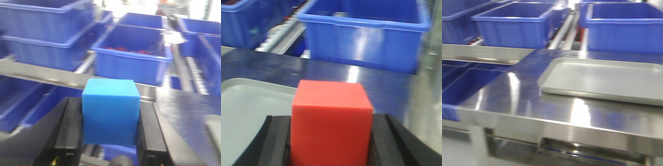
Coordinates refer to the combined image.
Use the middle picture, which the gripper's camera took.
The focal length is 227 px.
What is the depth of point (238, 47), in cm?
77.2
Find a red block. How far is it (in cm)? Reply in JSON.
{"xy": [331, 126], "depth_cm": 9.6}
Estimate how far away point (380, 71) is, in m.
0.637
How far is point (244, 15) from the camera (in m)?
0.736
